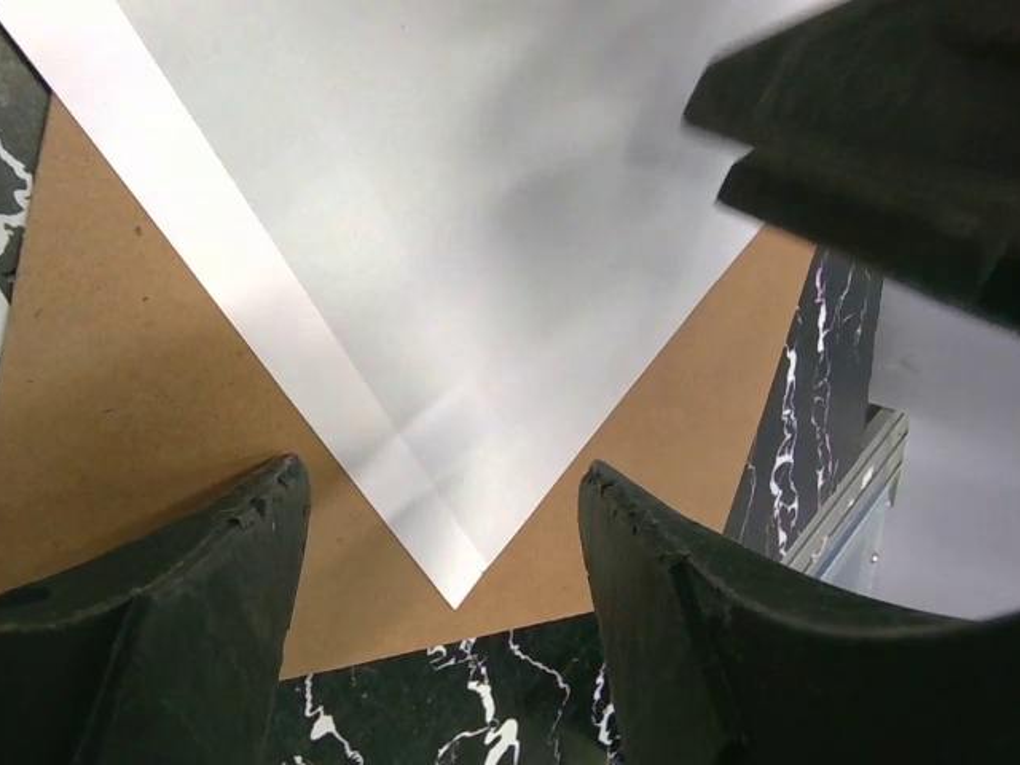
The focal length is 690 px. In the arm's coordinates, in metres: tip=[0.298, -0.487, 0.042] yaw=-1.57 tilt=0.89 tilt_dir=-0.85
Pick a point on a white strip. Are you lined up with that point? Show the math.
White strip: at (85, 51)
Going straight down, the gripper lands at: (375, 439)
Gap right in the picture ≈ -0.053 m
Gap up in the picture ≈ 0.080 m
Picture right, in the arm's axes = (cos(yaw), sin(yaw)) = (cos(-1.57), sin(-1.57)) = (0.001, -1.000)
Picture up, in the arm's axes = (-sin(yaw), cos(yaw)) = (1.000, 0.001)
Move = gap right * picture right + gap up * picture up = -0.053 * (0.001, -1.000) + 0.080 * (1.000, 0.001) = (0.080, 0.053) m
Goal = tip + move = (0.298, -0.487) + (0.080, 0.053) = (0.378, -0.434) m
Distance to move = sqrt(0.080^2 + 0.053^2) = 0.096 m
Lined up (within 0.02 m)? 0.096 >= 0.02, so no
